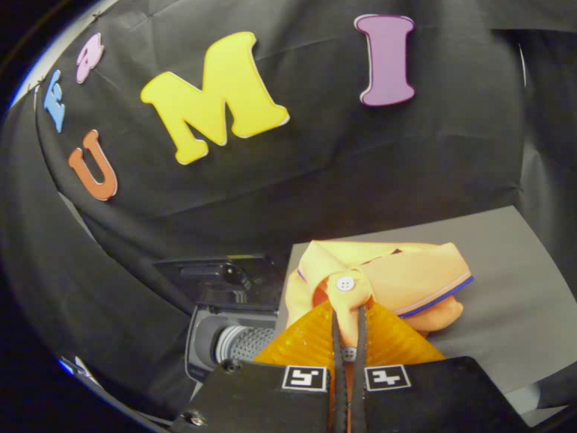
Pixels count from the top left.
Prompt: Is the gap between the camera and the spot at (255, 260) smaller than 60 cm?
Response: Yes.

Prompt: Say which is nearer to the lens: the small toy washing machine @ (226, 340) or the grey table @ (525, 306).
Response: grey table

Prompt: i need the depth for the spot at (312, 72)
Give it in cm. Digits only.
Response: 46.6

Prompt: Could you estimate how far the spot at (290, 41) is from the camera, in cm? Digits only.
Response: 41.2

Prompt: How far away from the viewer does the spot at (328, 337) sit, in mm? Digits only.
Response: 100

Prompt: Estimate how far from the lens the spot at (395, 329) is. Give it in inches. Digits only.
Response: 3.8

